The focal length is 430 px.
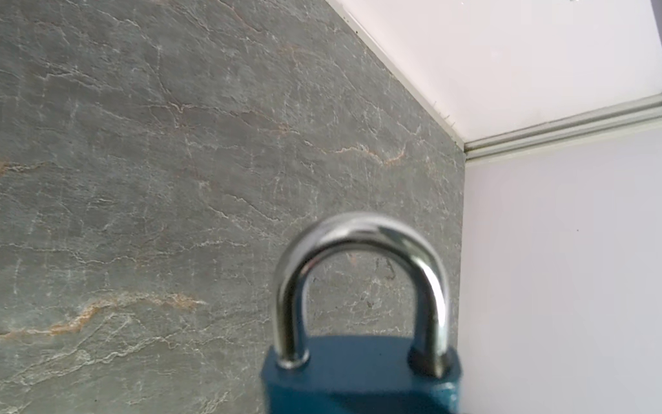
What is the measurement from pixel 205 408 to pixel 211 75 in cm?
29.4

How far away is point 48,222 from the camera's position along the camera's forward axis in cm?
32.4

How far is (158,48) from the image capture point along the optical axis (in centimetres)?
40.2

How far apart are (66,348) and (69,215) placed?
8.9 cm

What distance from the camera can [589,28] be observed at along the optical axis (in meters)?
0.61

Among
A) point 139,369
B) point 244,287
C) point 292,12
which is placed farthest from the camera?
point 292,12

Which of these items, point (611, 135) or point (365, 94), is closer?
point (365, 94)

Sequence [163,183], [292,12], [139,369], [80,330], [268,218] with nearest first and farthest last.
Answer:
[80,330] → [139,369] → [163,183] → [268,218] → [292,12]

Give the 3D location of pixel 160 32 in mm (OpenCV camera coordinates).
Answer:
(-155, -150, 406)

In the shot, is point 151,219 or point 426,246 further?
point 151,219

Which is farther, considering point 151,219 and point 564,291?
point 564,291

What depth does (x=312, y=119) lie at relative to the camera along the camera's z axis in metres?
0.54

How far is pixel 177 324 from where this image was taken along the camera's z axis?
0.38 meters

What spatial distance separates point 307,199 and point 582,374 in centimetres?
51.5

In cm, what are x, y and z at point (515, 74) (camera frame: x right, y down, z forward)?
(31.4, -21.0, 71.7)

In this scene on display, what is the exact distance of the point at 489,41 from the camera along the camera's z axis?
0.67m

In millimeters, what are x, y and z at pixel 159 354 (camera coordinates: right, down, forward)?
(-141, 114, 370)

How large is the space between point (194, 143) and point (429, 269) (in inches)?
14.97

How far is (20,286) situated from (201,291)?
13.7 cm

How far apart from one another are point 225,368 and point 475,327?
536mm

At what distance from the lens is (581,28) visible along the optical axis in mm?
614

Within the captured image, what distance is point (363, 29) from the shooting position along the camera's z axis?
659 mm

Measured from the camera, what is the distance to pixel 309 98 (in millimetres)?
546
